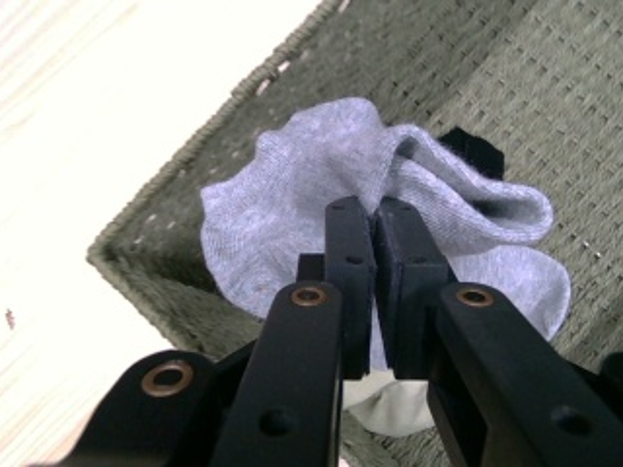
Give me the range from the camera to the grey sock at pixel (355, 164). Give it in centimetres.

~12.7 cm

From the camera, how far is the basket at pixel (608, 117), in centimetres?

~26.7 cm

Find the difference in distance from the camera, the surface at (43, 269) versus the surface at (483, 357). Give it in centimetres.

~26.0 cm

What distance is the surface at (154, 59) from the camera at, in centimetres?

~32.6 cm

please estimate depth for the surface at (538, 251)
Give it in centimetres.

~21.5 cm

